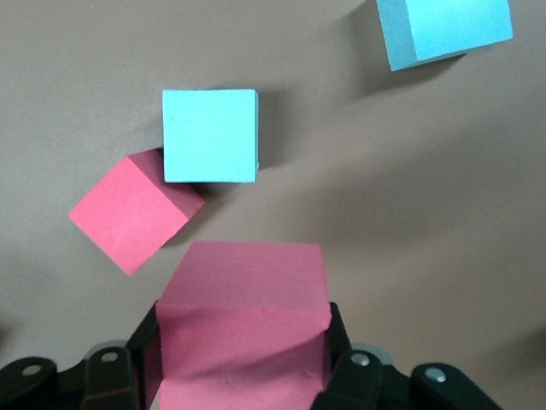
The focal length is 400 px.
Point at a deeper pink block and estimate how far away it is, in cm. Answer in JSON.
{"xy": [133, 211], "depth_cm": 26.6}
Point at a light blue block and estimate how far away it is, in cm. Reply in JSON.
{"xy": [443, 4], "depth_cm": 24.3}
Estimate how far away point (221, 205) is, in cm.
32.5
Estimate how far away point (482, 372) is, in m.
0.346
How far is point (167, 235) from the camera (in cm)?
26.9
